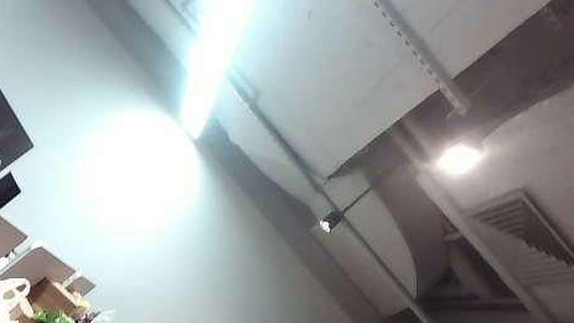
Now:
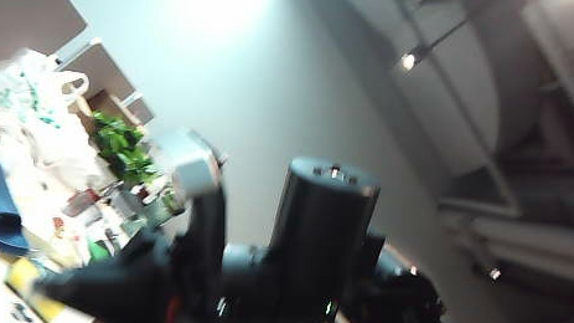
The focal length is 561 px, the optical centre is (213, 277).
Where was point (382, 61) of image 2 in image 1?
[303, 221]
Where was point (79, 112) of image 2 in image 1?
[22, 316]
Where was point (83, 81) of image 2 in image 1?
[25, 285]
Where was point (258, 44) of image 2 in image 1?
[189, 215]
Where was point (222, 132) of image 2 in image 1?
[163, 296]
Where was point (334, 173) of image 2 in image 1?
moved
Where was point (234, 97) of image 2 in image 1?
[172, 264]
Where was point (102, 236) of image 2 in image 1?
out of view
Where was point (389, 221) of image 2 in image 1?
out of view
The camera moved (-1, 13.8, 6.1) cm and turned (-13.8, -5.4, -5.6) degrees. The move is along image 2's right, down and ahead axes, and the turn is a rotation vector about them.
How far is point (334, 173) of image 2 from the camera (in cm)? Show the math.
In image 1: it moved, so can't triangulate
Estimated depth ≈ 37.1 cm
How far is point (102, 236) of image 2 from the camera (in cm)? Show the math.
In image 1: out of view, so can't triangulate
Estimated depth ≈ 141.9 cm
